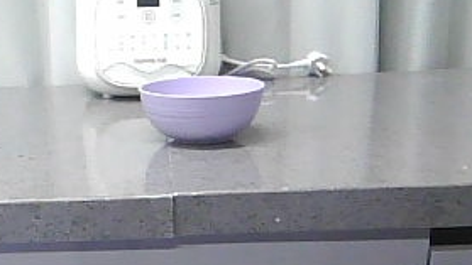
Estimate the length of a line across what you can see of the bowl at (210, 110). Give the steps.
Actual size ≈ 11.8 cm
Edges: (144, 110), (257, 110)
Size in the image = 257 - 144 = 113 px
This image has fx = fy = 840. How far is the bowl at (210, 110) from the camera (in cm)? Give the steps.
Depth = focal length · actual size / size in the image = 840 · 11.8 / 113 = 87.7 cm
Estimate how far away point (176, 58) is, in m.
1.12
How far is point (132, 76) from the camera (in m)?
1.13
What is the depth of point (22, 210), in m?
0.72
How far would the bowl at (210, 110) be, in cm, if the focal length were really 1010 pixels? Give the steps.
Depth = focal length · actual size / size in the image = 1010 · 11.8 / 113 = 105.5 cm
